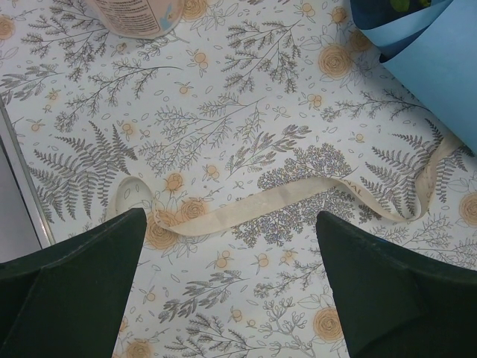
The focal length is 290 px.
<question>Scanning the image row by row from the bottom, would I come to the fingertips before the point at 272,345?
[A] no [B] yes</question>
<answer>[A] no</answer>
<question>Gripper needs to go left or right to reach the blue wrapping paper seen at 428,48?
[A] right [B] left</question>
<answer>[A] right</answer>
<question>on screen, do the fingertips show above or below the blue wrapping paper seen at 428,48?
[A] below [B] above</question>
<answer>[A] below</answer>
